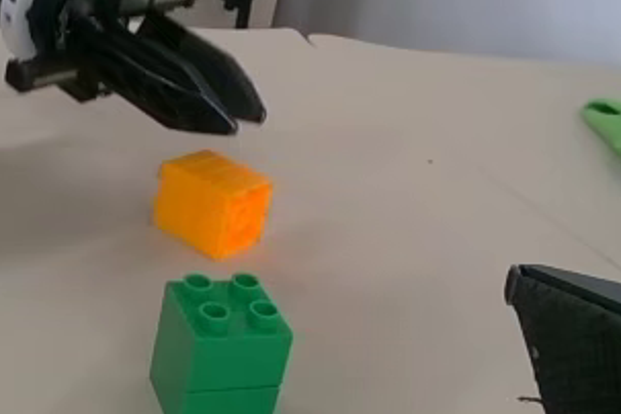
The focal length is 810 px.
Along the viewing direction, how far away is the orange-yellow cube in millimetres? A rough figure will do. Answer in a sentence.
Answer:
By my estimate, the orange-yellow cube is 339mm from the camera.
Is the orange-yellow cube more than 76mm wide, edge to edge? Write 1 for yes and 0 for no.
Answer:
0
